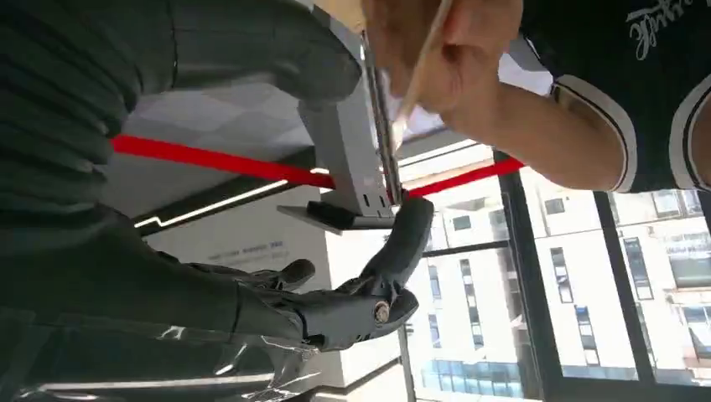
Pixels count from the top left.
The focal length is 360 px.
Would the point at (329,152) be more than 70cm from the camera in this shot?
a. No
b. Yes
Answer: b. Yes
